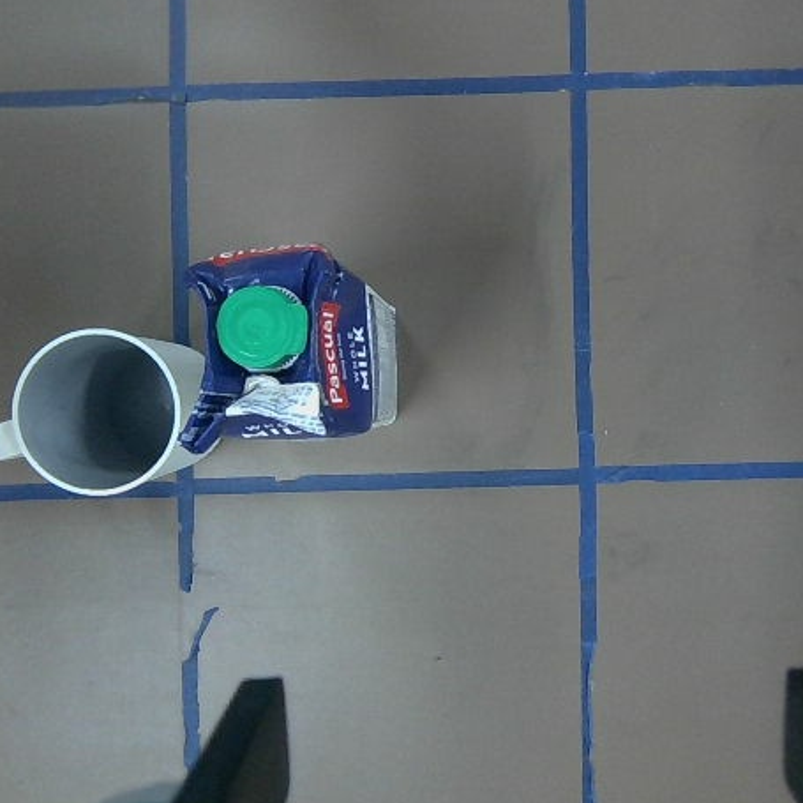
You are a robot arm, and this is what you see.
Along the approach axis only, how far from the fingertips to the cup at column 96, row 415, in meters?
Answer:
Approx. 0.325 m.
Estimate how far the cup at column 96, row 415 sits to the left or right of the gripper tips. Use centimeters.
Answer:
23.3 cm to the left.
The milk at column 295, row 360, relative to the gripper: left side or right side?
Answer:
Left.
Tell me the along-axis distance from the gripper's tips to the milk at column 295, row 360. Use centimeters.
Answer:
Approx. 15.9 cm.
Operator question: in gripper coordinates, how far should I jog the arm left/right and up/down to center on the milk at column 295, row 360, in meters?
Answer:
0.079 m to the left, 0.054 m up.
